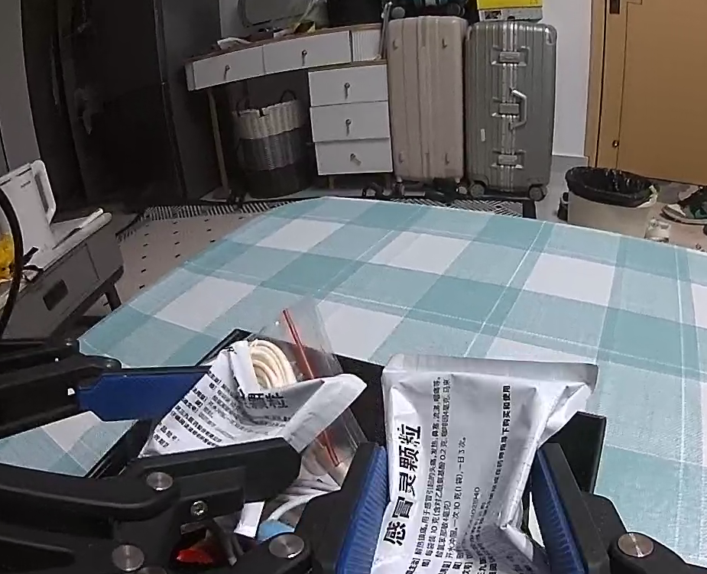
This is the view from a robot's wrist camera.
<question>Is the point at column 345, row 308 less than 300 mm out from the lens?</question>
<answer>no</answer>
<question>Is the point at column 208, row 328 less than 600 mm out from the lens?</question>
<answer>yes</answer>
<question>Is the point at column 622, row 199 less than 1700 mm out from the lens?</question>
<answer>yes</answer>
<question>Is the point at column 416, row 212 less than 910 mm out from the lens?</question>
<answer>yes</answer>
<question>Is the point at column 433, row 202 less than 990 mm out from the lens?</question>
<answer>no</answer>
<question>Is the point at column 247, row 319 less than 600 mm out from the lens?</question>
<answer>yes</answer>
<question>what depth is the point at column 118, row 118 at
Answer in a sentence.</question>
<answer>It's roughly 2197 mm from the lens.</answer>
<question>How long would a straight line from the point at column 247, row 319 to the point at column 118, row 118 be? Tell me briefly.</question>
<answer>About 2383 mm, straight-line.</answer>
